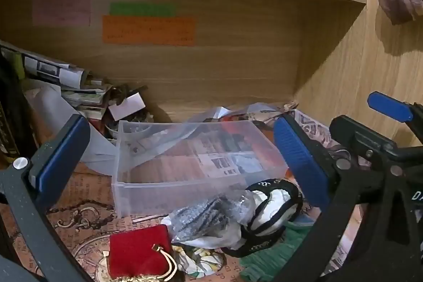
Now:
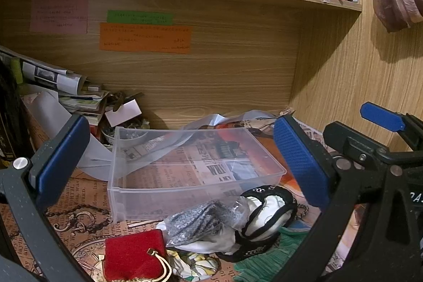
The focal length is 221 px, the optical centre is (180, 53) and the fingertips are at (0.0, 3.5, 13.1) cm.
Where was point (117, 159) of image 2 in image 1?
[122, 153]
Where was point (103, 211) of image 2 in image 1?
[107, 207]
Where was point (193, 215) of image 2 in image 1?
[198, 209]
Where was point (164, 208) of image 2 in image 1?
[169, 202]
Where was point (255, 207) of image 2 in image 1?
[260, 201]
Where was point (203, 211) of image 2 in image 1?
[209, 205]
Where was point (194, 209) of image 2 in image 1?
[199, 203]
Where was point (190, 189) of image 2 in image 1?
[195, 183]
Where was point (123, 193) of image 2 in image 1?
[127, 188]
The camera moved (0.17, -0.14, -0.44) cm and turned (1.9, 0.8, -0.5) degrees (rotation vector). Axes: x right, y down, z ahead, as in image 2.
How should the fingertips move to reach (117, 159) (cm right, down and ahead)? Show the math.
Match in image 1: (122, 153)
Lens distortion: too large to triangulate
Estimated depth ~ 30.0 cm
Right of the camera ~ -9.6 cm
Down from the camera ~ 16.2 cm
From the fingertips = (right, down, depth) - fingertips = (-9.6, 16.2, 30.0) - (0.0, 3.5, 13.1) = (-9.6, 12.7, 16.9) cm
If I closed now, would that point be between the fingertips? no
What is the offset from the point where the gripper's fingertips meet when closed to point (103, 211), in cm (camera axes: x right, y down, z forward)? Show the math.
Match in image 1: (107, 207)
Lens distortion: too large to triangulate
Estimated depth ~ 25.1 cm
Right of the camera ~ -11.5 cm
Down from the camera ~ 23.5 cm
From the fingertips = (right, down, depth) - fingertips = (-11.5, 23.5, 25.1) - (0.0, 3.5, 13.1) = (-11.5, 20.0, 12.0) cm
If I closed now, would that point be between the fingertips? no
